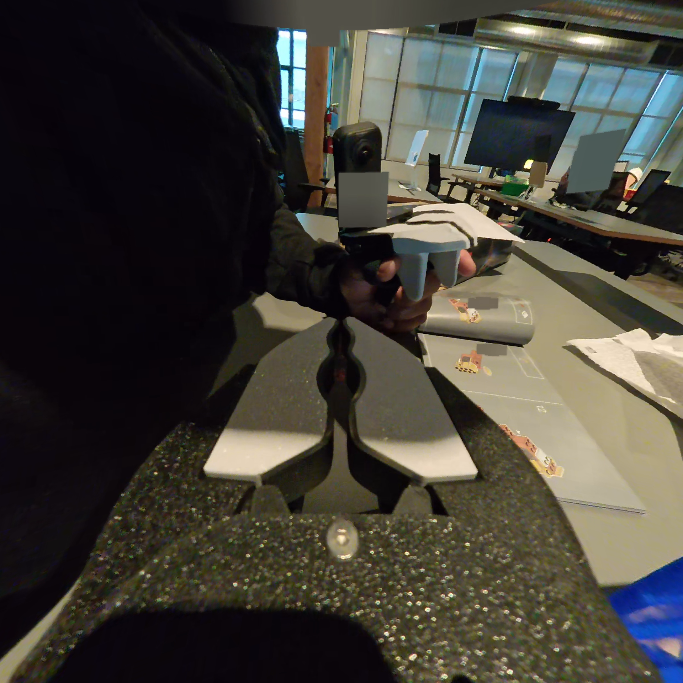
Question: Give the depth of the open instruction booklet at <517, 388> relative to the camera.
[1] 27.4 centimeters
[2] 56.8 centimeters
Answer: 1

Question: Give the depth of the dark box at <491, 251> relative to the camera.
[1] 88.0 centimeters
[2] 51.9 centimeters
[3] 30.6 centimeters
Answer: 2

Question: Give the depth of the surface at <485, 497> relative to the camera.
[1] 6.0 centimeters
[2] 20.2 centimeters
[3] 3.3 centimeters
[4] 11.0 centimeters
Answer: 1

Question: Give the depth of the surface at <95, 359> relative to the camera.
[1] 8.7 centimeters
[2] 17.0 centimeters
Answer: 2

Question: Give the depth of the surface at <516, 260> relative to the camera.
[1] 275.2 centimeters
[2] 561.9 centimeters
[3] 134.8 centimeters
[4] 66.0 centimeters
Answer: 4

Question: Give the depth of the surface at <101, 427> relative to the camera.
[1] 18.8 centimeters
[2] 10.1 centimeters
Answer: 1

